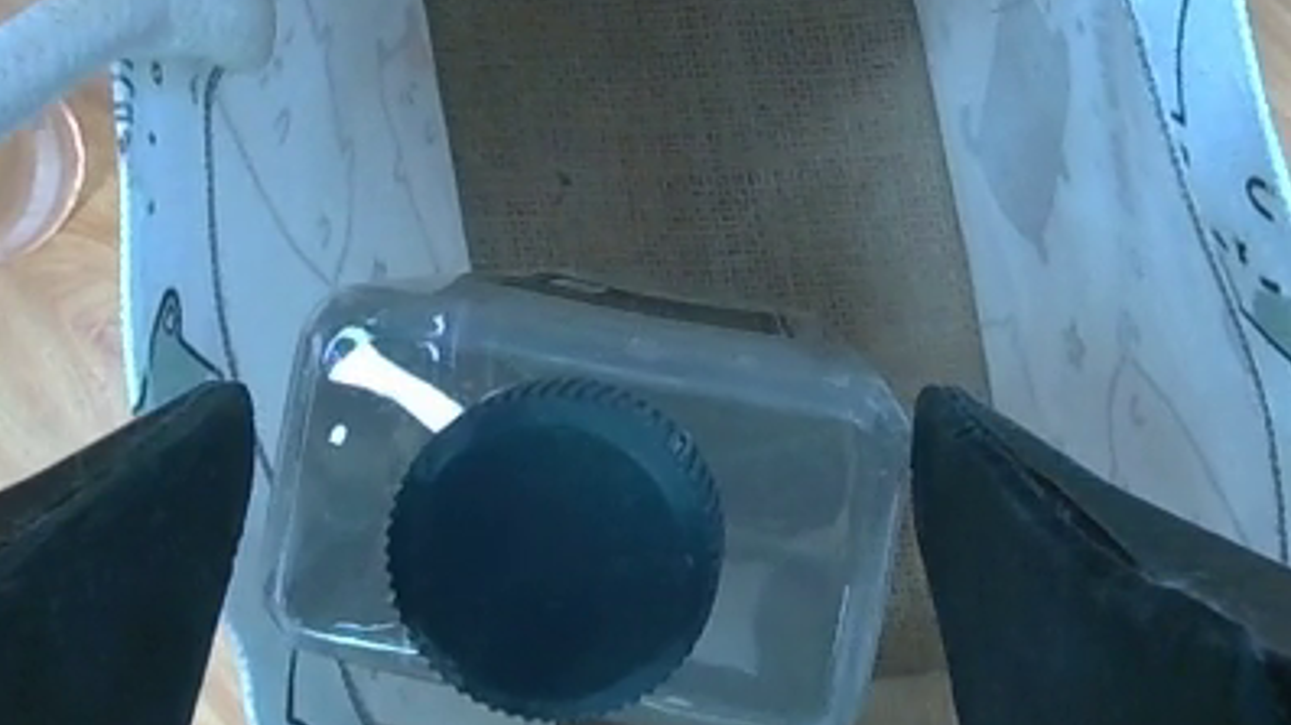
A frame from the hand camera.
The black cap at (x=557, y=534) is approximately 3 cm in width.
